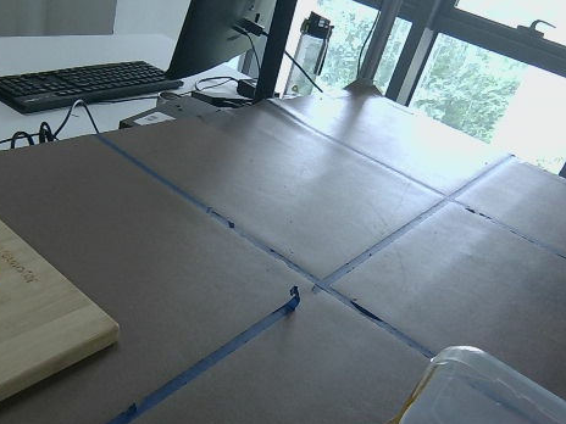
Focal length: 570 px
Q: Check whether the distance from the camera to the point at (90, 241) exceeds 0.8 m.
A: nope
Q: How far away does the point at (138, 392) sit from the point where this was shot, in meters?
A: 0.425
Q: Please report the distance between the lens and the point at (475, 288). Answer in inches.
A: 27.8
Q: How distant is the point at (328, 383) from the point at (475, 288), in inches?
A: 11.7
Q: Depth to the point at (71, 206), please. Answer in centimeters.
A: 62.6
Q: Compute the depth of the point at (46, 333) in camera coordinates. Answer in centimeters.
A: 42.8
